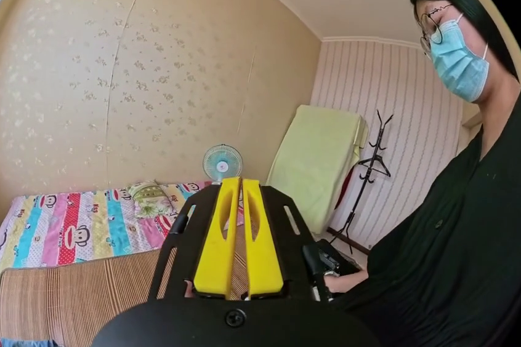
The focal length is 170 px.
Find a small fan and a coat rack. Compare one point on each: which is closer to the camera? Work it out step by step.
Small fan: pixel (221, 162), depth: about 180.3 cm
Coat rack: pixel (375, 157), depth: about 208.4 cm
Depths: 180.3 < 208.4
Closer: small fan
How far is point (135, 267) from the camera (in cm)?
79.2
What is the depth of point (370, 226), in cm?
217.9
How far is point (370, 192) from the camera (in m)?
2.191
